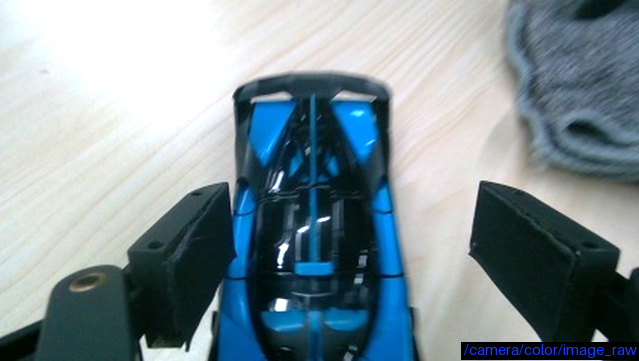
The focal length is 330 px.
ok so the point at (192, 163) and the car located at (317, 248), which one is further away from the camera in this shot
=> The point at (192, 163).
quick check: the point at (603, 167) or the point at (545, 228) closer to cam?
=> The point at (545, 228).
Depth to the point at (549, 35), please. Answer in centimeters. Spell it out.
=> Nineteen centimetres.
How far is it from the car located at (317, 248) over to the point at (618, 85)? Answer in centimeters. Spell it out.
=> Eighteen centimetres.
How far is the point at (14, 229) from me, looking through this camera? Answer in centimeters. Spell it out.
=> Fourteen centimetres.
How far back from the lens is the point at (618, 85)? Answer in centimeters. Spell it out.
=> Seventeen centimetres.
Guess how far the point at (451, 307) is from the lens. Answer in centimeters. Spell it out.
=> Thirteen centimetres.
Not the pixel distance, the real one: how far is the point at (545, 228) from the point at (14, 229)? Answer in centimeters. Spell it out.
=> Twenty centimetres.
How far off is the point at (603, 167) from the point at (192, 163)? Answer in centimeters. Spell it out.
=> Twenty centimetres.
